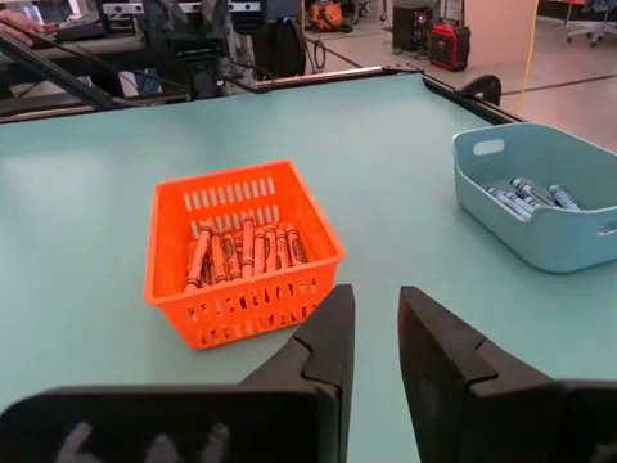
**Estimate depth: the spot at x=19, y=160. (in inches)**
21.8

**What's the distance from my viewpoint to the spot at x=485, y=358, in inches?**
2.6

**dist the spot at x=485, y=358 to the spot at x=352, y=437, in inches?**
6.5

**Distance of the spot at x=564, y=364 from the lens, in inches?**
9.0

**Tell me how far into the scene the spot at x=612, y=54 sits, measured from the camera. (in inches)**
143.5

**From where the camera sits, does the spot at x=352, y=437 lie nearer than the spot at x=582, y=46? (Y/N)**
Y

**Measure how far the spot at x=19, y=160 and the spot at x=612, y=54 are from each other. (in inches)**
184.8

